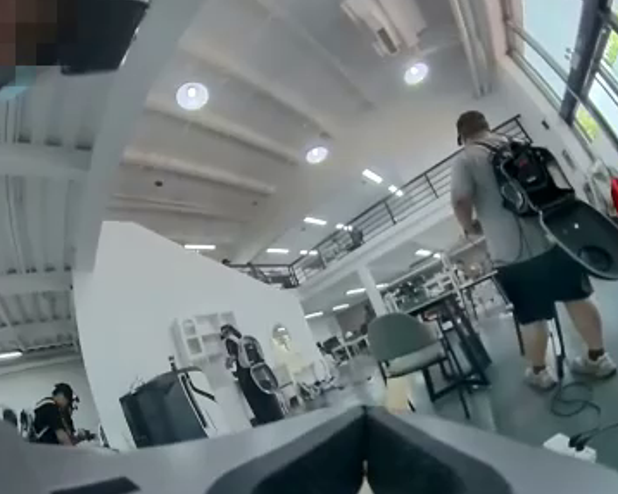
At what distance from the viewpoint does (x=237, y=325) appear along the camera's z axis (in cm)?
444.9

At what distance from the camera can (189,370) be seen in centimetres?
247.0

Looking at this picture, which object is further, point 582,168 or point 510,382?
point 582,168

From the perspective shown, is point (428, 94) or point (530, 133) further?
point (428, 94)

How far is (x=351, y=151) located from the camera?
7.256m

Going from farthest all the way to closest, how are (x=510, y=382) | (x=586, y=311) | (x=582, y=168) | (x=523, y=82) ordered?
(x=523, y=82)
(x=582, y=168)
(x=510, y=382)
(x=586, y=311)

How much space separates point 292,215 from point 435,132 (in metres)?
4.913

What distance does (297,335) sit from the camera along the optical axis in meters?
5.164

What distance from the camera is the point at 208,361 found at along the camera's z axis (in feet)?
11.995

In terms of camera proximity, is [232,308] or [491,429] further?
[232,308]

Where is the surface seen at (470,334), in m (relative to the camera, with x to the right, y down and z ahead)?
(1.262, 0.686, 1.710)

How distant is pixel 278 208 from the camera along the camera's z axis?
8.740 meters

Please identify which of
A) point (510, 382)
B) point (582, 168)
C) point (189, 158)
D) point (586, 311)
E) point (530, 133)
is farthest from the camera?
point (189, 158)

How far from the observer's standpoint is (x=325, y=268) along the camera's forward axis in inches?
289.68

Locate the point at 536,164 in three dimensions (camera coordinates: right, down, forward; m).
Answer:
(1.078, -0.449, 0.952)

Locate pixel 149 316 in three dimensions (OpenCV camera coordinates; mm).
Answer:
(-2251, 900, 3416)

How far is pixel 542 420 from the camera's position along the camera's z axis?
706mm

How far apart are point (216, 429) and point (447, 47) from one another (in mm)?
7504

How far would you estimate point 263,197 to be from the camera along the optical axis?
28.914 ft

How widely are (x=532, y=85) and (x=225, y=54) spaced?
586.0 cm

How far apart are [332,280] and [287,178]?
11.900 feet

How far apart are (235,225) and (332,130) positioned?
15.438ft

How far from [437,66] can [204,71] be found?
16.272 feet
